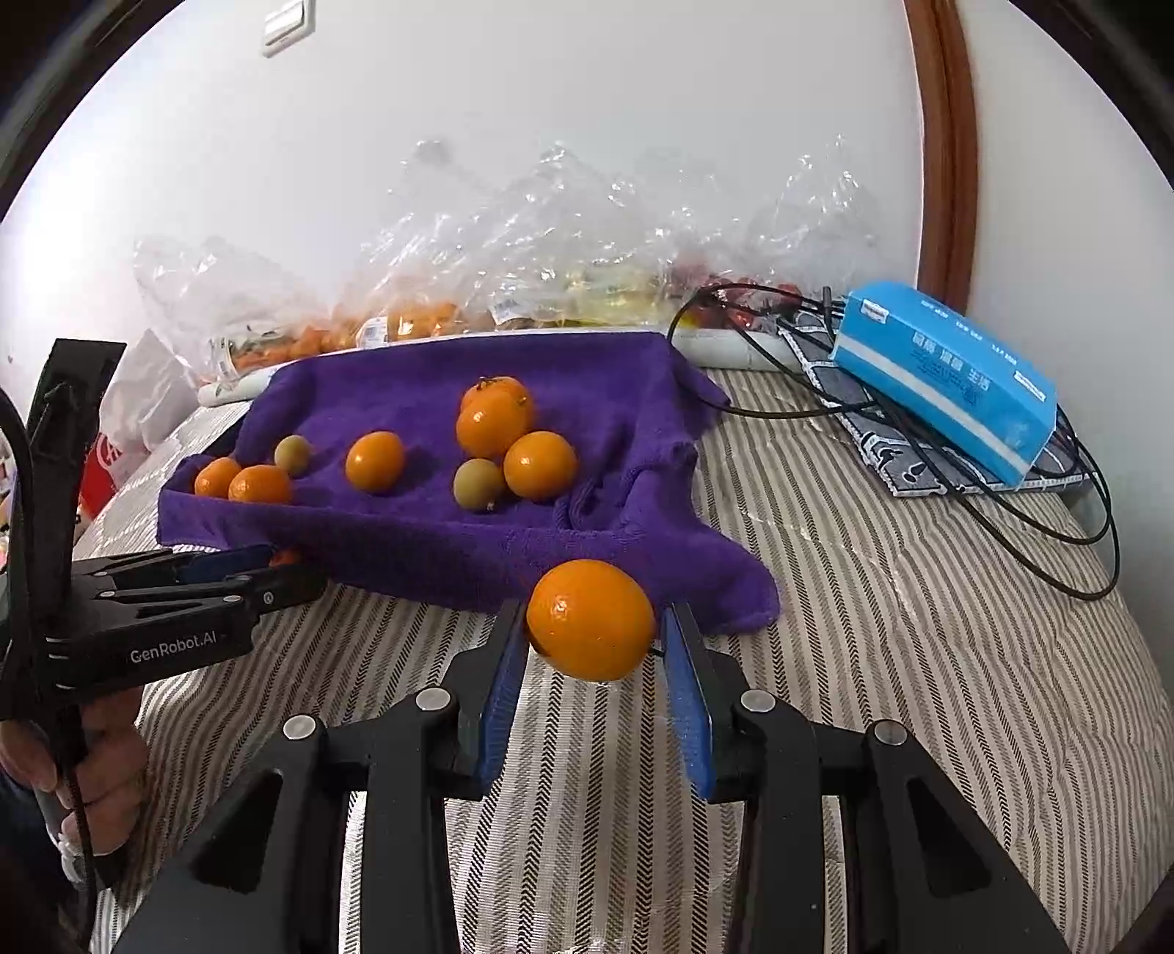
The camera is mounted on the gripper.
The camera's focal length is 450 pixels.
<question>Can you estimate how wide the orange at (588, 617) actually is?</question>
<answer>3.2 cm</answer>
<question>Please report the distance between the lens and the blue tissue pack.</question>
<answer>21.6 cm</answer>
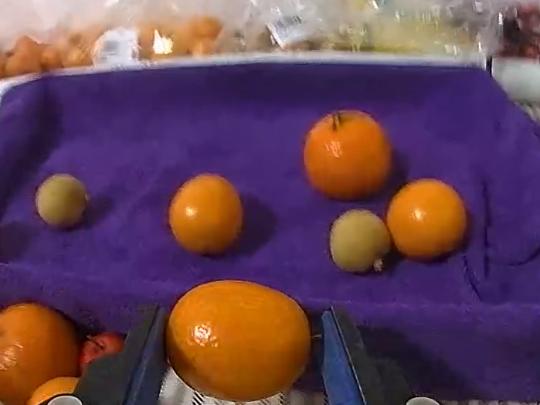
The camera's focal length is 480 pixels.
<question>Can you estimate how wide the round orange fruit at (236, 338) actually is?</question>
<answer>3.6 cm</answer>
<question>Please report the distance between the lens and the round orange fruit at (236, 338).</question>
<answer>10.7 cm</answer>
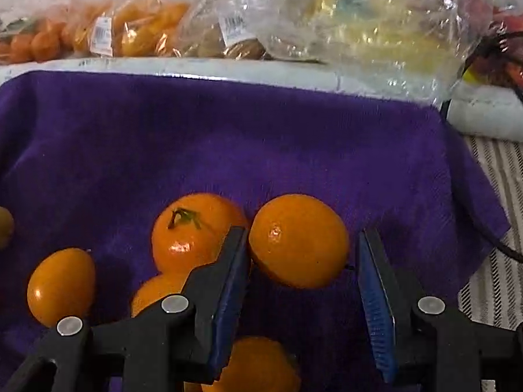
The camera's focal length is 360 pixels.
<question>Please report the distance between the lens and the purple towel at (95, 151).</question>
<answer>21.3 cm</answer>
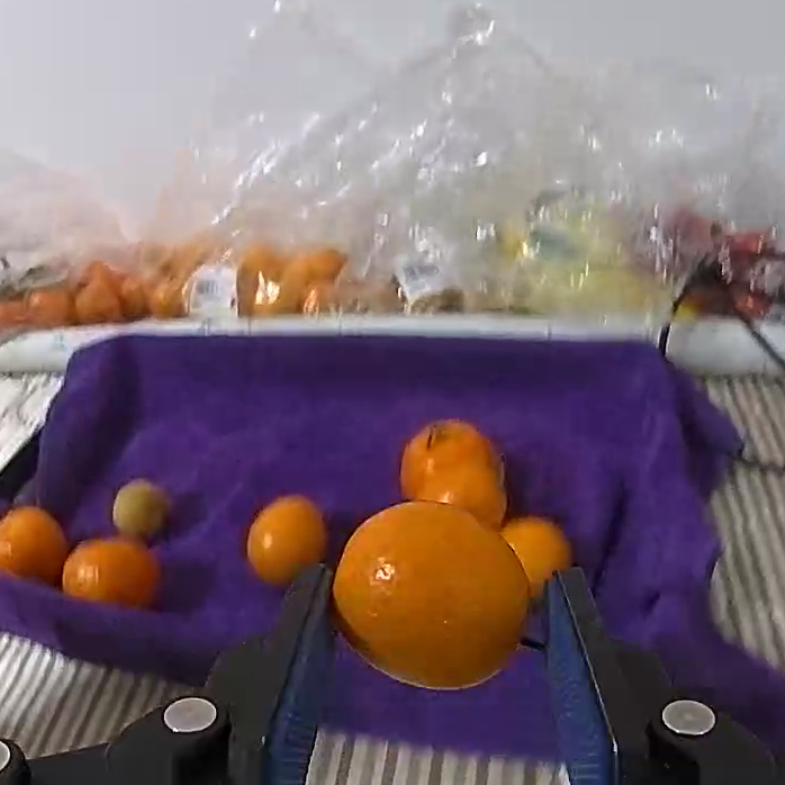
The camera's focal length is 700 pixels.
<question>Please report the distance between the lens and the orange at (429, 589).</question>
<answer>10.6 cm</answer>
